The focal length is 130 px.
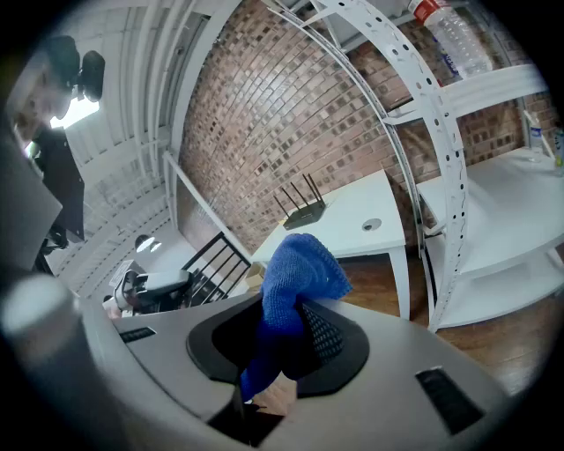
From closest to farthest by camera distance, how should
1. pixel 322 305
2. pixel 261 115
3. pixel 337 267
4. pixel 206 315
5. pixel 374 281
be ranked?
pixel 206 315
pixel 322 305
pixel 337 267
pixel 261 115
pixel 374 281

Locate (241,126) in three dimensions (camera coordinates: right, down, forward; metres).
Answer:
(-0.354, -0.850, 0.965)

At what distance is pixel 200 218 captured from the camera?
2.772 metres

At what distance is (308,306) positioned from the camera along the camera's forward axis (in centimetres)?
8.2

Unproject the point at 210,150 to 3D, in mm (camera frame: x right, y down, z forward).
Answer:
(-840, -875, 1323)

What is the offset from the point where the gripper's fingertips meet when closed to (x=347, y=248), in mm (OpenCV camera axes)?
(218, 24, 295)

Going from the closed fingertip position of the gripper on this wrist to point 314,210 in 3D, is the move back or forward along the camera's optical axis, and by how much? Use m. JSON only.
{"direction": "forward", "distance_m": 0.622}

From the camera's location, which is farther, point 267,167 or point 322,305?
point 267,167

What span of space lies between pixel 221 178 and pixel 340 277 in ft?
5.759

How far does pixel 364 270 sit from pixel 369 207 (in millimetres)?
878

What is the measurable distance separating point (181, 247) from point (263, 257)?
6067 mm

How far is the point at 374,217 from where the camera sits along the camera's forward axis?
16.65 inches

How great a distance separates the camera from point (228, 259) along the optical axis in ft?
7.320

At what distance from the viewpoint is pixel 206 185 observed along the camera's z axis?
181.5cm

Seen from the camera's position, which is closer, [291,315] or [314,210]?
[291,315]

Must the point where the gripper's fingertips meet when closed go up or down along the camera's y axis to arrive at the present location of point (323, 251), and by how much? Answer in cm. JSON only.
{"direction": "up", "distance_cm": 3.0}

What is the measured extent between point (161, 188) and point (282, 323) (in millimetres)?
4329

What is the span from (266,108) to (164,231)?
20.663 ft

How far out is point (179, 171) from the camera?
1.698 meters

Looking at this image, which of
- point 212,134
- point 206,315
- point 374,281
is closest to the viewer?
point 206,315

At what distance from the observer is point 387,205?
41.7cm

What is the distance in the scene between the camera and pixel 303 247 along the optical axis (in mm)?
112

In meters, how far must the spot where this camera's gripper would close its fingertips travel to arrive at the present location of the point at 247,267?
2.437

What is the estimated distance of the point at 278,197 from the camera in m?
1.254

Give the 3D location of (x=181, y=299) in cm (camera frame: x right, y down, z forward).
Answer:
(-16.6, 12.3, 17.0)

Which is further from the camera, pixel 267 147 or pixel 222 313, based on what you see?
pixel 267 147

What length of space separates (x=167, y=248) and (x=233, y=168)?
5589 millimetres
